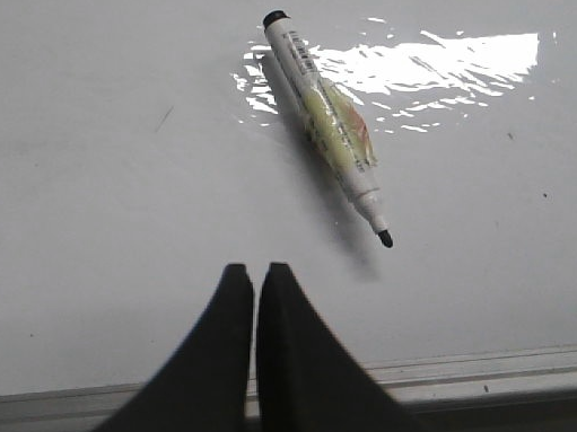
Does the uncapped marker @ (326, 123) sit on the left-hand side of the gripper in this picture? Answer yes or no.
No
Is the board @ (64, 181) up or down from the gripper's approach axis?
down
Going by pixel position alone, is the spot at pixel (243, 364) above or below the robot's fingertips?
Below
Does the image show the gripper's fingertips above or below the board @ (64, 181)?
Below
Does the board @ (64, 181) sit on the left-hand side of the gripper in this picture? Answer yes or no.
Yes
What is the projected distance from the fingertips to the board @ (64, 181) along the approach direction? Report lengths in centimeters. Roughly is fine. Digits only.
16
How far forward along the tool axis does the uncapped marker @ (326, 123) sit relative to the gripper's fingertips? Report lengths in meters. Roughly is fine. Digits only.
0.15
